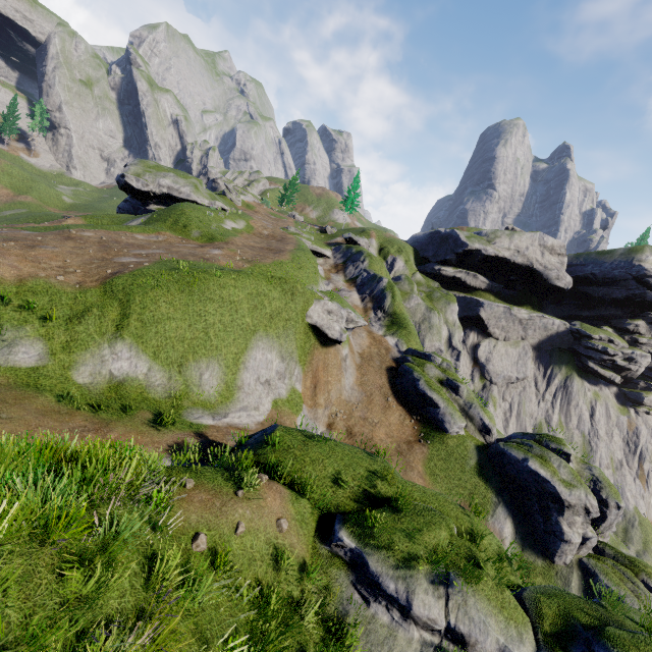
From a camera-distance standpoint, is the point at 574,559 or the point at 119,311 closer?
the point at 119,311

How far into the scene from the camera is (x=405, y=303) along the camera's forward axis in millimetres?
46469

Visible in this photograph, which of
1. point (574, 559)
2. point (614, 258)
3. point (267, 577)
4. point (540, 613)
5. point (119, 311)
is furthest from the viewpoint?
point (614, 258)

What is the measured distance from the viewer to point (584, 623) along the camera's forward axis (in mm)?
8141

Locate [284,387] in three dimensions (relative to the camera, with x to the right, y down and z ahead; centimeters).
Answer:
(-255, 382, 2019)

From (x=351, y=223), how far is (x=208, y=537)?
78309 mm

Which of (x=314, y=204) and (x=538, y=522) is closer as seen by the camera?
(x=538, y=522)

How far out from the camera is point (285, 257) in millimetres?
30188

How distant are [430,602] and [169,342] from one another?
14730mm

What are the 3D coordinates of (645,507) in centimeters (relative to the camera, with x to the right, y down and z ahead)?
(4690, 2671, 4788)

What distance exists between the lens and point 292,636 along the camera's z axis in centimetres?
641

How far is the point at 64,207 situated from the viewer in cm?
6362

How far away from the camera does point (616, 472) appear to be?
49.7 m

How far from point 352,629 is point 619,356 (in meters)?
63.2

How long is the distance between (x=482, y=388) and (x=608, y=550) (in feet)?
108

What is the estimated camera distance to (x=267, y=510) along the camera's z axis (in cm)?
817

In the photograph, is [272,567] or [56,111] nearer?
[272,567]

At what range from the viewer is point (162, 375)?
52.1 feet

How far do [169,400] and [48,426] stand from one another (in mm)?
4773

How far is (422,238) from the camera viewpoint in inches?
2419

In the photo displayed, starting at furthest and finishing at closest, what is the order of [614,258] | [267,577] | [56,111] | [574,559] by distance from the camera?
[56,111] > [614,258] > [574,559] > [267,577]

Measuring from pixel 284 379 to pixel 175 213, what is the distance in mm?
22846

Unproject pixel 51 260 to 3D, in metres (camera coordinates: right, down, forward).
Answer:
(-14.86, -3.56, 17.64)
